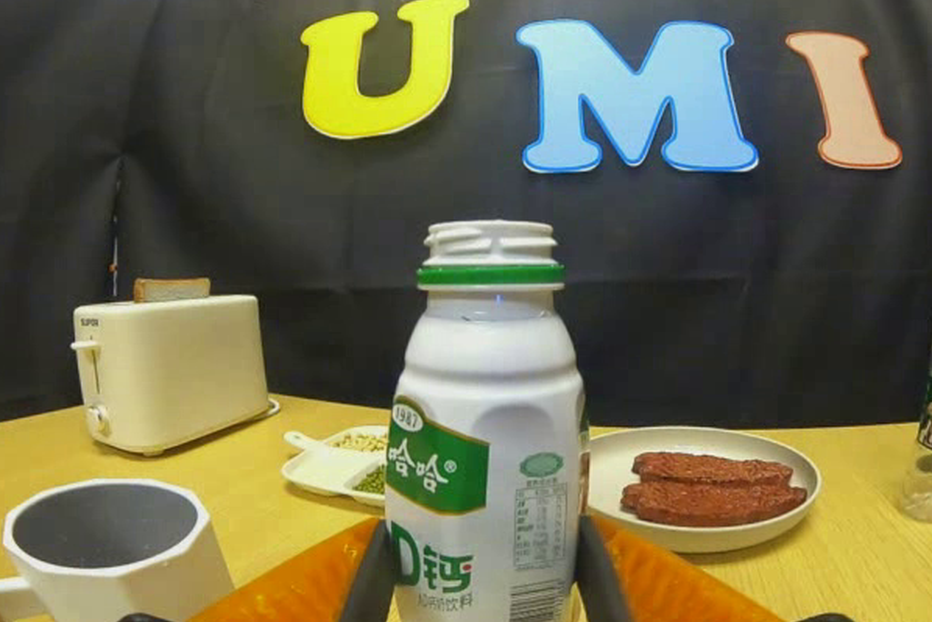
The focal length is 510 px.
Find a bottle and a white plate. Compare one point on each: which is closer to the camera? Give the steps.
Bottle: at (482, 507), depth ≈ 10.9 cm
White plate: at (709, 441), depth ≈ 39.1 cm
Compare the depths: 10.9 < 39.1
Closer to the camera: bottle
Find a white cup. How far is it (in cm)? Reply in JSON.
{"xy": [108, 543], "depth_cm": 13.8}
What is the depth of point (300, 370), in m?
0.866
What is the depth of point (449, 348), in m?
0.112
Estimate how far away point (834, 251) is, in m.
0.653
